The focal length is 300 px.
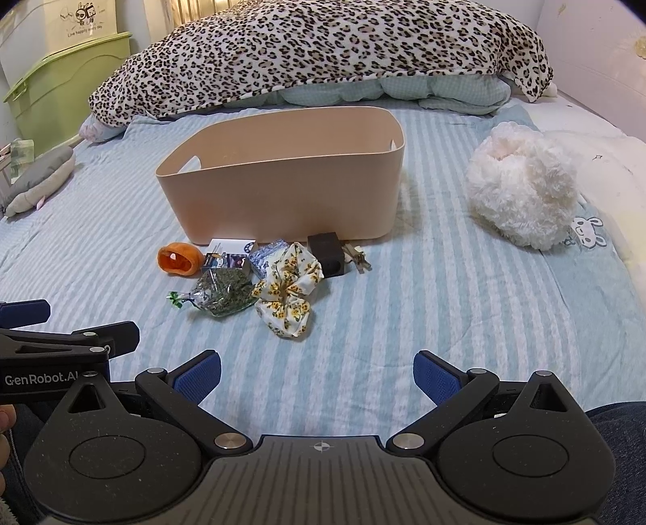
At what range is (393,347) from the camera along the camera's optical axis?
0.260 meters

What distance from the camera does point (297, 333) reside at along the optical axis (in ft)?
0.863

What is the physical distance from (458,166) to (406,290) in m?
0.312

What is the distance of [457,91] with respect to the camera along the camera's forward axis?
0.639 meters

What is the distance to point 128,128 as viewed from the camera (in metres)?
0.770

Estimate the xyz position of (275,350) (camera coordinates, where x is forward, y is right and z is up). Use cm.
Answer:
(26.7, -4.2, -6.1)

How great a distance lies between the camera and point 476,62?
1.748ft

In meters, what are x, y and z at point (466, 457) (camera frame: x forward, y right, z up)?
(0.049, 0.029, -0.035)

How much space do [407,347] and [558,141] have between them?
30.7 cm

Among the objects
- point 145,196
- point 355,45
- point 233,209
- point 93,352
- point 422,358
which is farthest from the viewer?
point 355,45

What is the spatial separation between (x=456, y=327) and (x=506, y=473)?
0.793ft

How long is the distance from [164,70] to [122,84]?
188 mm

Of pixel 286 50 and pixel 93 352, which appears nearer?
pixel 93 352

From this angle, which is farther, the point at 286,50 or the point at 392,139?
the point at 286,50

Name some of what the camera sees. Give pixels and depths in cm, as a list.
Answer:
- beige plastic bin (282, 194): 29.4 cm
- dark small box (326, 255): 30.1 cm
- blue-white packet (269, 254): 31.7 cm
- white fluffy plush (525, 186): 29.1 cm
- floral scrunchie (288, 295): 27.9 cm

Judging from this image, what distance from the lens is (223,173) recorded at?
0.274 meters

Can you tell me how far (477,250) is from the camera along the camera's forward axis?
1.064 feet

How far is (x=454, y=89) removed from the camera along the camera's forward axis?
0.633 meters
